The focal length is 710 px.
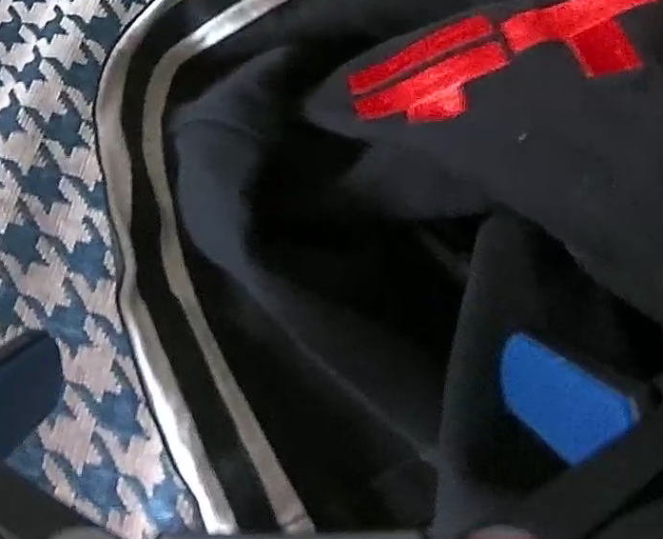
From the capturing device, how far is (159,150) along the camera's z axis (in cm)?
19.6

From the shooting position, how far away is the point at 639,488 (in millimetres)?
72

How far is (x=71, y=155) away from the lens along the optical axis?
8.89 inches

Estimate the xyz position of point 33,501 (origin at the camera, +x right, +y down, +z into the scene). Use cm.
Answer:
(-3.2, 2.6, 7.0)

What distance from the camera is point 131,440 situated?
18.7 cm

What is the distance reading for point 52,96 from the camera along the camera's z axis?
232 millimetres

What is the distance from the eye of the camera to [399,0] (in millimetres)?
192

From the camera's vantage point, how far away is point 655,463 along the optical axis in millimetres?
76

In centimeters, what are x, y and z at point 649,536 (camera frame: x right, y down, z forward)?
(3.2, 2.8, 6.3)

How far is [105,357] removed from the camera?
0.20 m

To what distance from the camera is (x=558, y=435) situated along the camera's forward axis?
11.5 cm

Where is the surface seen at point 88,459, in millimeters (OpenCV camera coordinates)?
(-66, 55, 186)
